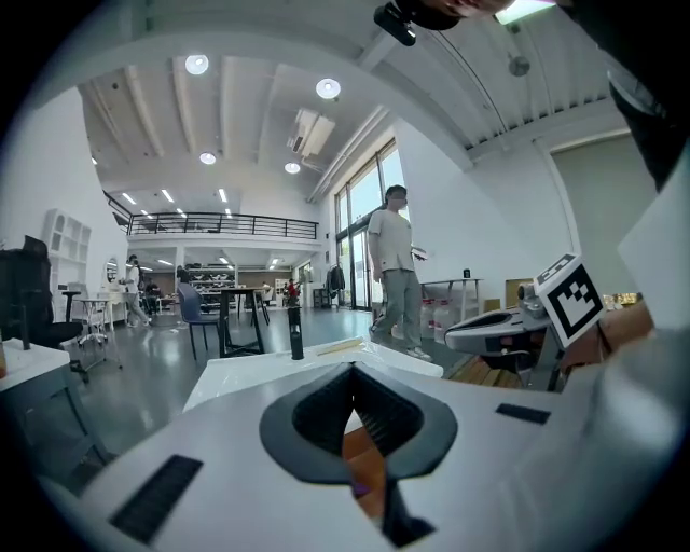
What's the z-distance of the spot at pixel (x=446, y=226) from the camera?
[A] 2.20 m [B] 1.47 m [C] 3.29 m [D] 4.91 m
A
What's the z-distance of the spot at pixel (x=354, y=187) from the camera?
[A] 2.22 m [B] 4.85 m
B
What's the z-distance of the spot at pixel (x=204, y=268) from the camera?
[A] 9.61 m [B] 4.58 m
B
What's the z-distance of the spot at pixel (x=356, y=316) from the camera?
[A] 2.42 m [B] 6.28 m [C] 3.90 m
C
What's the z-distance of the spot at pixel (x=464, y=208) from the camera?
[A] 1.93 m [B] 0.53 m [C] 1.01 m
A
